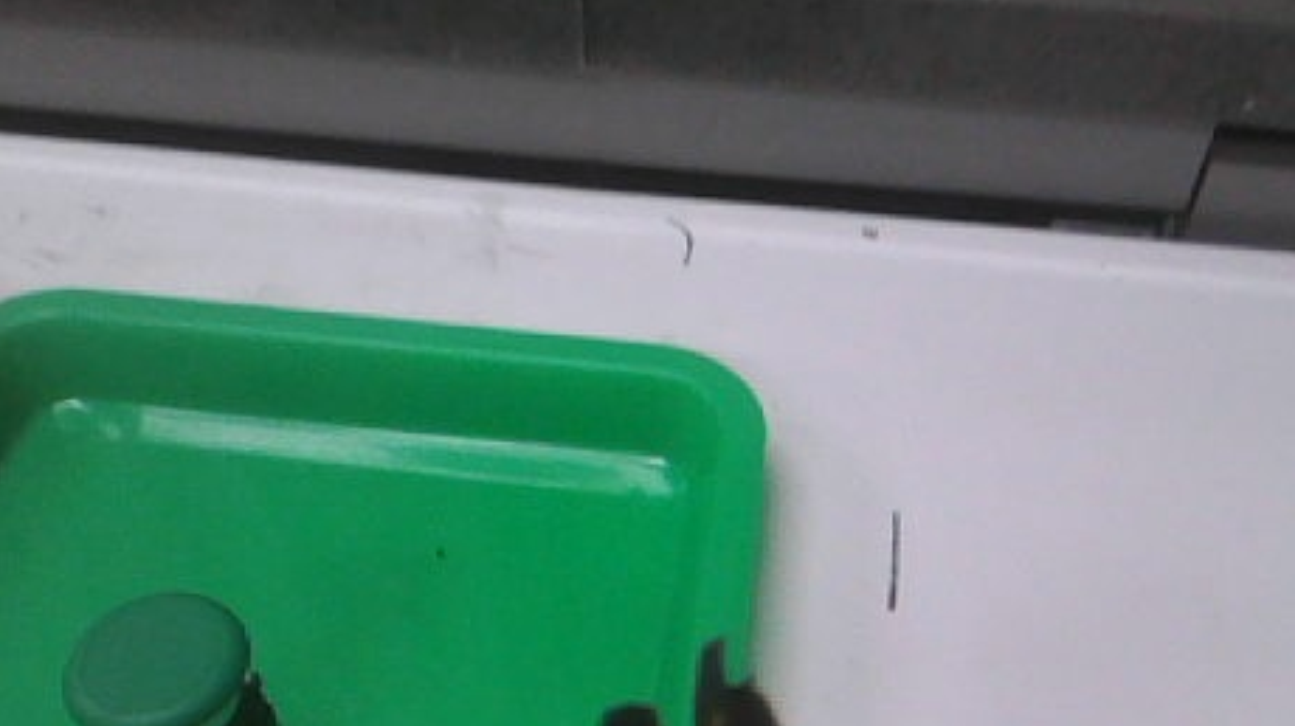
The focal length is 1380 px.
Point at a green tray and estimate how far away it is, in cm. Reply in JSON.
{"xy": [477, 538], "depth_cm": 40.9}
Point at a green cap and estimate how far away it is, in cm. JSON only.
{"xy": [156, 671], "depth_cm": 28.5}
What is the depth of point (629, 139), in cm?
52.4
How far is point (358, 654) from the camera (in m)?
0.380
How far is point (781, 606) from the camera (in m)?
0.398
